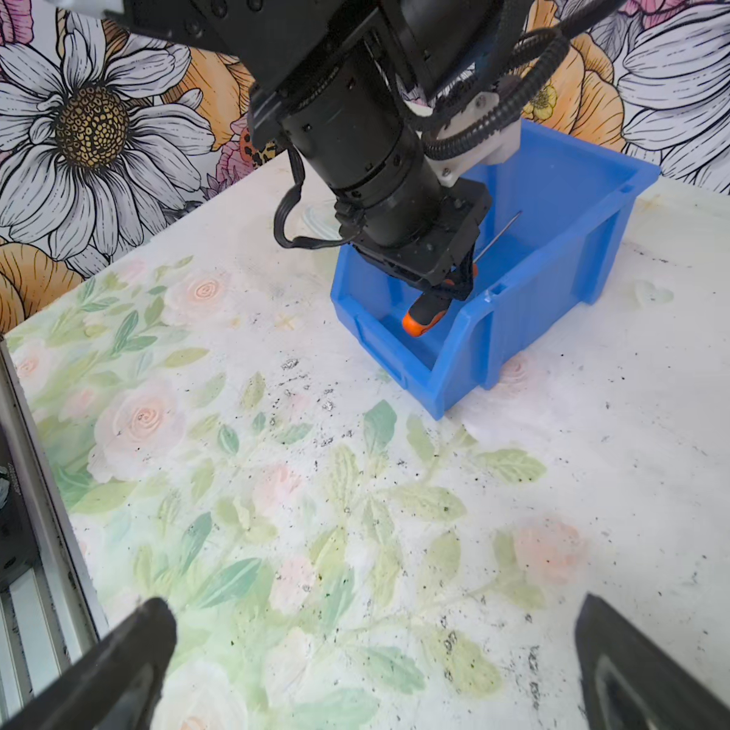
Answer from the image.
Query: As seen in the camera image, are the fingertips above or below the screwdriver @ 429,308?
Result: below
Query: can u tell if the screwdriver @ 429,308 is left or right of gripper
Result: right
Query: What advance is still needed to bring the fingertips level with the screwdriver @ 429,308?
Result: 26.5 cm
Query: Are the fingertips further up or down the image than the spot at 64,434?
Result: down
